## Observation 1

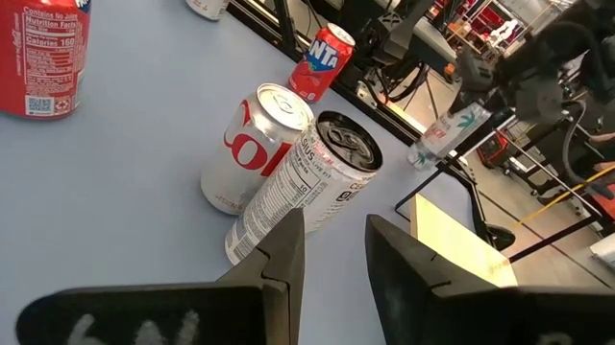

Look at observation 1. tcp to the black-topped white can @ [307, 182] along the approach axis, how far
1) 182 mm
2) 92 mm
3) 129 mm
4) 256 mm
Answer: 2) 92 mm
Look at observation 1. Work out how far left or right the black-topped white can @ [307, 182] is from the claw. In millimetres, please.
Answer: 13 mm left
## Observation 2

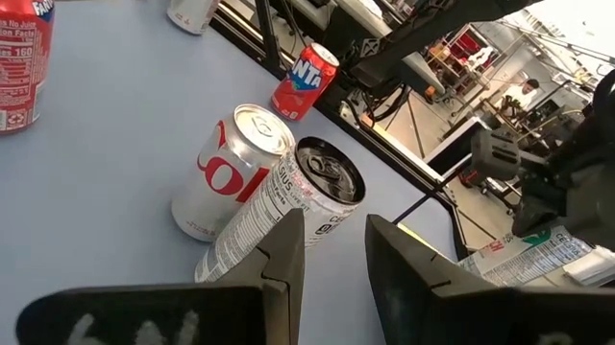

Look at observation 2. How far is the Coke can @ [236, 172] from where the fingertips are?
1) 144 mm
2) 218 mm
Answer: 1) 144 mm
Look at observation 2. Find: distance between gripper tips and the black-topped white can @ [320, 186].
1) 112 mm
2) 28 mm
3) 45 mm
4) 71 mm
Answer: 4) 71 mm
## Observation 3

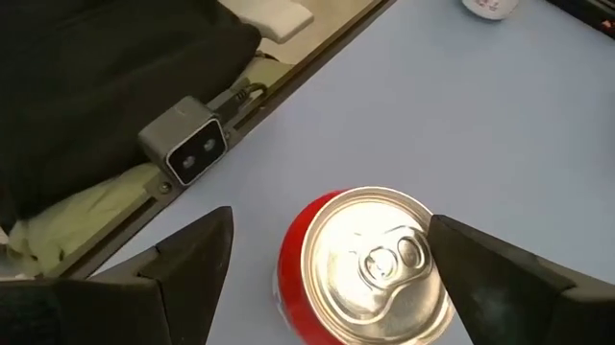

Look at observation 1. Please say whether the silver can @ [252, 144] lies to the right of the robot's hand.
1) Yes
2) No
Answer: 2) No
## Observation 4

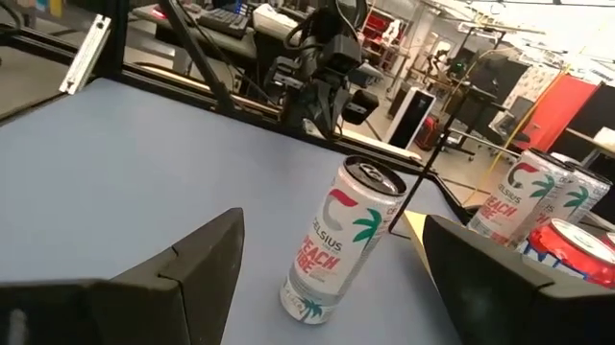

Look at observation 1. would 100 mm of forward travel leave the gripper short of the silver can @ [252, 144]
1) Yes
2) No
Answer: 1) Yes
